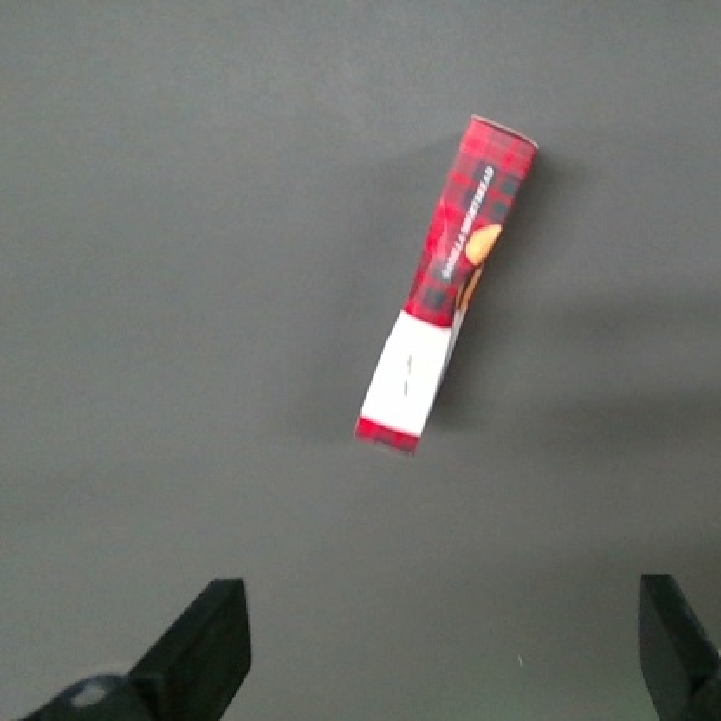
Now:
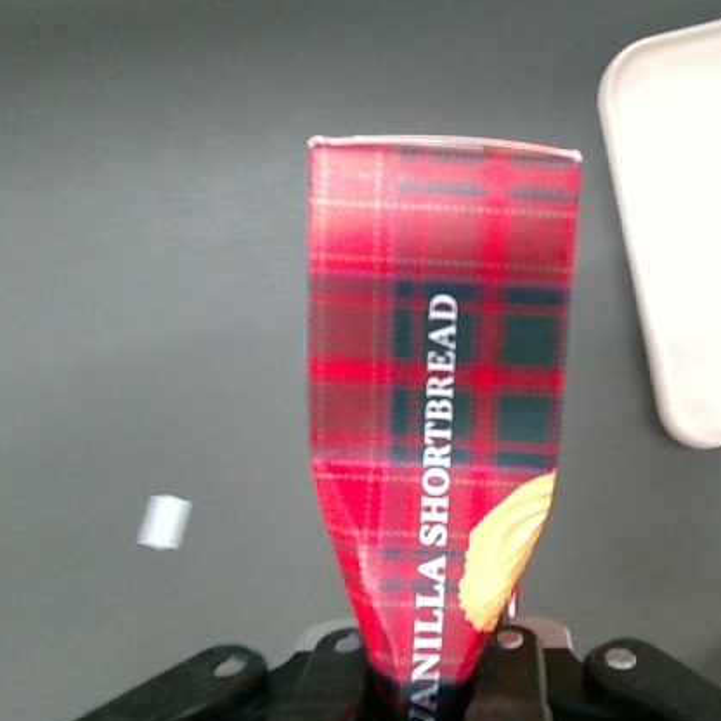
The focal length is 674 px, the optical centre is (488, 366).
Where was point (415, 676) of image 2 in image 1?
moved
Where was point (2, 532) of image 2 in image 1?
[300, 270]
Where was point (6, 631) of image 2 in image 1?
[294, 364]
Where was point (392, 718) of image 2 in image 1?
on the gripper
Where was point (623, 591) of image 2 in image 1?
out of view
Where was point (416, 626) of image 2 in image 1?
moved
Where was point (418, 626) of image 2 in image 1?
moved
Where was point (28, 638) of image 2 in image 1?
[312, 372]
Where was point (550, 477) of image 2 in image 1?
moved
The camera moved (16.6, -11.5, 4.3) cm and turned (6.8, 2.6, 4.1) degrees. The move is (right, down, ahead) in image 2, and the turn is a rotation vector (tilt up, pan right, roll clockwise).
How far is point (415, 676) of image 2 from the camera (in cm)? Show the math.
Match in image 1: it moved, so can't triangulate
Depth ≈ 10.8 cm
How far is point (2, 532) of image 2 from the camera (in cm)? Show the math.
Match in image 1: (300, 270)
Lens distortion: small
With the camera's turn undone = (300, 270) rotated by (-6.8, -2.6, -4.1) degrees = (265, 365)
Parallax in x = 265 - 2 = 263 px
Pixels from centre = 265 - 488 = -223 px
Depth = (focal length × move right - pixels from centre × move ahead) / parallax = (674 × 16.6 - (-223) × 4.3) / 263 = (11188.4 - (-958.9)) / 263 = 12147.3 / 263 = 46.2 cm
